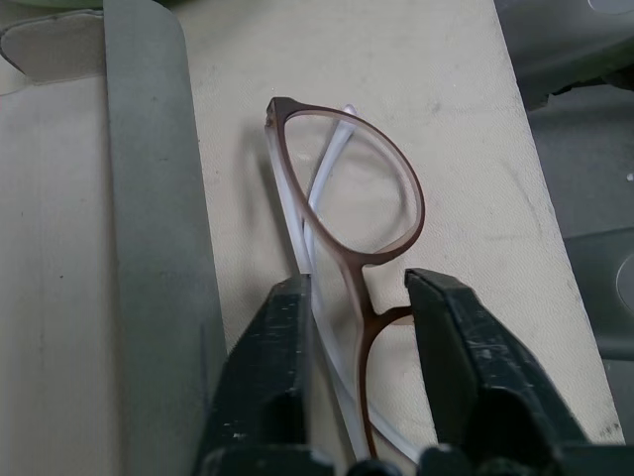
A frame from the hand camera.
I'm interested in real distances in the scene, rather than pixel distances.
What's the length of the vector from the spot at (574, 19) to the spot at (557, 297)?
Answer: 31.7 cm
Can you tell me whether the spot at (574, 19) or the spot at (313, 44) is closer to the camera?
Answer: the spot at (313, 44)
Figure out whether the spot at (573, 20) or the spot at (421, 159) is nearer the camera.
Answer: the spot at (421, 159)
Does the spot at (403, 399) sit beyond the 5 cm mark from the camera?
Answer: yes
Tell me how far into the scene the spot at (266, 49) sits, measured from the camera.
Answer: 14.3 cm
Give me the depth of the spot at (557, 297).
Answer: 12.4 cm
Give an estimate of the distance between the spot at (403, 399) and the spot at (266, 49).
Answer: 12.9 cm
